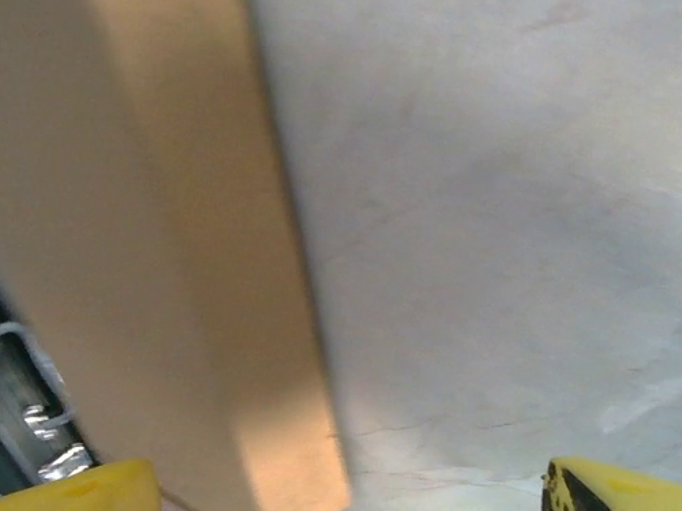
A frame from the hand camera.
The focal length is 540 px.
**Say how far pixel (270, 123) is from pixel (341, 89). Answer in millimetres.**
35 millimetres.

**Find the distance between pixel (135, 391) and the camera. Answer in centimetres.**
25.4 centimetres.

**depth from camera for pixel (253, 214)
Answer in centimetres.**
19.7 centimetres.

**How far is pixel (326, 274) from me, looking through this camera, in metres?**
0.221 metres.

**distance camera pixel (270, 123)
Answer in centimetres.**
20.1 centimetres.

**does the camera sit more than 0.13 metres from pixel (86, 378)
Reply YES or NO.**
YES.

